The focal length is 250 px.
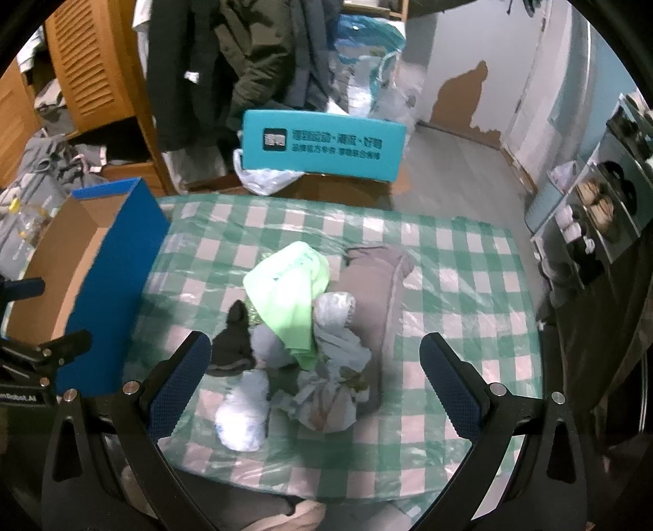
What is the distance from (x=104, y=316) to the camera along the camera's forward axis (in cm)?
22.2

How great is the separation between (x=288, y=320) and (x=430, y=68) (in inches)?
61.77

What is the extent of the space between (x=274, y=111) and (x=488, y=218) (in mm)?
1004

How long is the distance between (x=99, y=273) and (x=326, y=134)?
1.531 feet

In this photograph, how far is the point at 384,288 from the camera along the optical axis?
286 mm

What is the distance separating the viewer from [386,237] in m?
0.370

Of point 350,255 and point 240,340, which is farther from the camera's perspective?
point 350,255

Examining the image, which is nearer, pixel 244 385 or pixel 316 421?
pixel 316 421

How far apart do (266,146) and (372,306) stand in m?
0.404

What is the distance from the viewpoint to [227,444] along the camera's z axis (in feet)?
0.630

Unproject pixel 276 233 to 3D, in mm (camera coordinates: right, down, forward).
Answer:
(-60, -46, 373)

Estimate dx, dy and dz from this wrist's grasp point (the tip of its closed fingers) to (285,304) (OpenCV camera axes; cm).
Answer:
(-3.6, 0.9, 15.6)

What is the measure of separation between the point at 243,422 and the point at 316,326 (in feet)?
0.405

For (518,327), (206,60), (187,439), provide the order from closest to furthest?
(187,439) → (518,327) → (206,60)

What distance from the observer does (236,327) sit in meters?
0.274

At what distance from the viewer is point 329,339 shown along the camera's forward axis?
0.756ft

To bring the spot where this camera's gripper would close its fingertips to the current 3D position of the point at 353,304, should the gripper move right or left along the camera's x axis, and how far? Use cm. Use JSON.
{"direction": "right", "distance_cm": 3.4}

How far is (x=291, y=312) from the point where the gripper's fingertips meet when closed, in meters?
0.151

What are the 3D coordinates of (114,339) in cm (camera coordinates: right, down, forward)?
(-26.2, 9.7, 23.8)

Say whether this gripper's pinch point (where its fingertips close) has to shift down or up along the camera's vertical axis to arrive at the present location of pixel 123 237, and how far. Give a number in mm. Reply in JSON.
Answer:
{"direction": "up", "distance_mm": 71}

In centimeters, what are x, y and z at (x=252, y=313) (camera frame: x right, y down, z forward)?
(-8.0, 6.2, 30.5)

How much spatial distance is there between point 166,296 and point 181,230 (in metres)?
0.114

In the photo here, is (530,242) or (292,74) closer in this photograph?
(292,74)

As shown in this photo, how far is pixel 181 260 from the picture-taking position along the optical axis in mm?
330

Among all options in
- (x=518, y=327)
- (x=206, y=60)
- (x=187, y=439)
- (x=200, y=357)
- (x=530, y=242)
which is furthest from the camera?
(x=530, y=242)

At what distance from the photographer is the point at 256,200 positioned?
391 millimetres

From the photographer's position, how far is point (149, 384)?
62 millimetres
